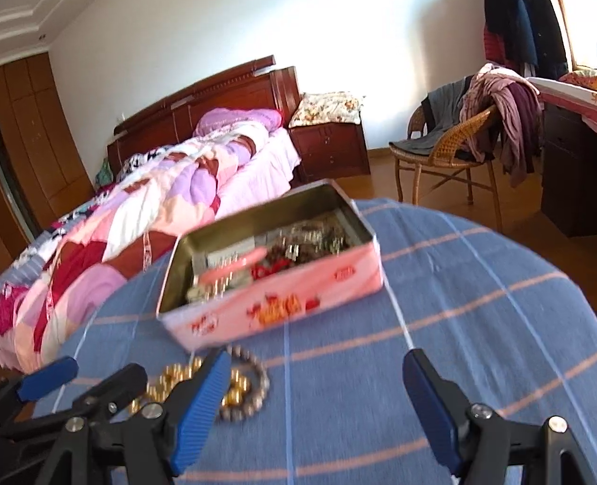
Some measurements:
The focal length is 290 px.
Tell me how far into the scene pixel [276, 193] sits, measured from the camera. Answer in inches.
roughly 63in

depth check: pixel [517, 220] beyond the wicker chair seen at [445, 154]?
yes

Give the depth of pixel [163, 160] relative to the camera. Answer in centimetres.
roughly 153cm

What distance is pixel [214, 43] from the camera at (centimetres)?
roughly 201cm

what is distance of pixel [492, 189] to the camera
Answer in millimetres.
roughly 1041mm

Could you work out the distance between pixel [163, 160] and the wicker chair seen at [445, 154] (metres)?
roughly 1.45m

